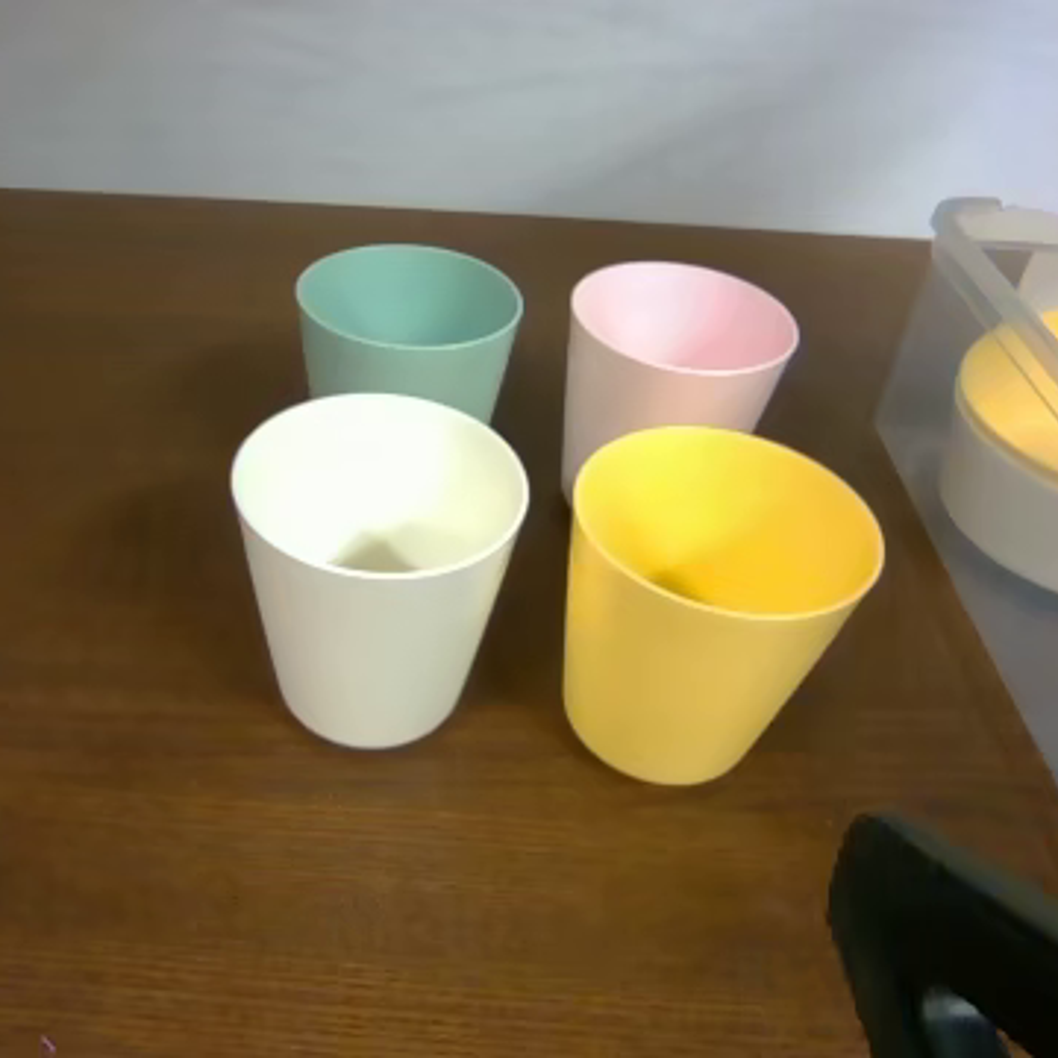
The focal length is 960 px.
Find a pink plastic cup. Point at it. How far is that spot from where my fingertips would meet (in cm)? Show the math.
Where the fingertips would meet: at (379, 870), depth ≈ 9.5 cm
Pink plastic cup: at (683, 336), depth ≈ 36.0 cm
Forward = object depth − fingertip depth = 36.0 − 9.5 = 26.5 cm
Right of the fingertips ≈ 11.2 cm
Down from the fingertips ≈ -10.8 cm
Distance = √(forward² + right² + down²) = √(26.5² + 11.2² + (-10.8)²) = 30.7 cm
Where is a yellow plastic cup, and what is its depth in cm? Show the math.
Position in the image: (727, 539)
Edges: (577, 730), (784, 449)
Size in the image = √((784 − 577)² + (730 − 449)²) = 349 px
Physical size ≈ 10.0 cm
Depth = focal length × physical size / size in the image = 960 × 10.0 / 349 = 27.5 cm
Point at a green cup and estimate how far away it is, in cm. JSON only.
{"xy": [407, 307], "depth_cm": 36.6}
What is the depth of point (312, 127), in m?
0.57
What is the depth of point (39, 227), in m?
0.56
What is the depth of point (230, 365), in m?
0.45
